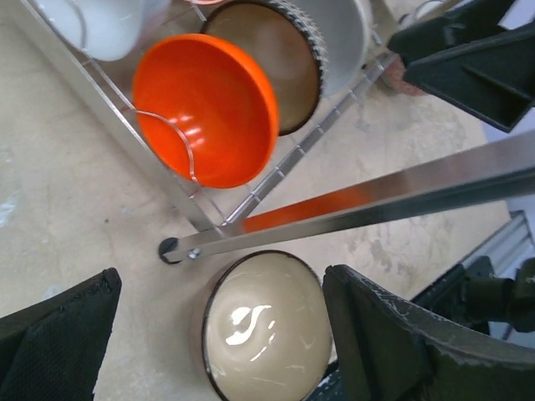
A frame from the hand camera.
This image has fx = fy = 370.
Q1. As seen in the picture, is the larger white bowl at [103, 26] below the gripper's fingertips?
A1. no

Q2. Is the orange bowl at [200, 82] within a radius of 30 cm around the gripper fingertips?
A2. yes

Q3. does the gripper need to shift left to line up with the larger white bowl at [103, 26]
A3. yes

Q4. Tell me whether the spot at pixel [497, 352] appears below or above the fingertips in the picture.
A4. below

